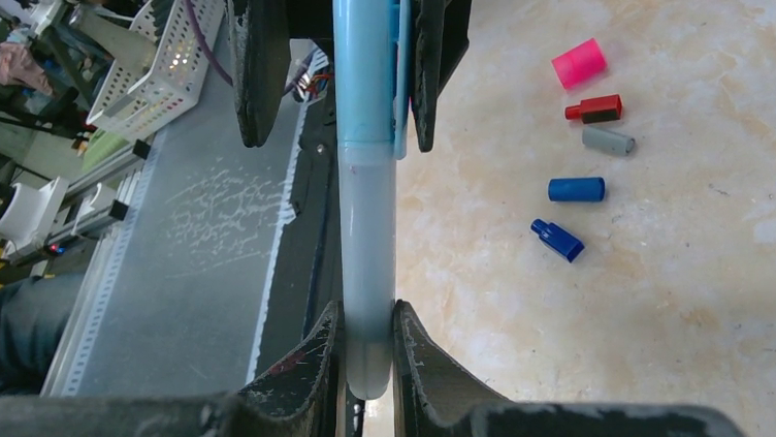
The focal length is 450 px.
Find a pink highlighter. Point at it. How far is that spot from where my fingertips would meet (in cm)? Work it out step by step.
Where the fingertips would meet: pixel (373, 312), depth ~ 14.9 cm
Pink highlighter: pixel (580, 62), depth ~ 30.9 cm
Forward = object depth - fingertip depth = 30.9 - 14.9 = 16.0 cm
Right of the fingertips ~ 14.0 cm
Down from the fingertips ~ -15.2 cm
Total distance = sqrt(forward**2 + right**2 + down**2) = sqrt(16.0**2 + 14.0**2 + (-15.2)**2) = 26.1 cm
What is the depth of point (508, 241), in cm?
30.4
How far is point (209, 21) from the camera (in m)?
0.761
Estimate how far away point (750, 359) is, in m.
0.205
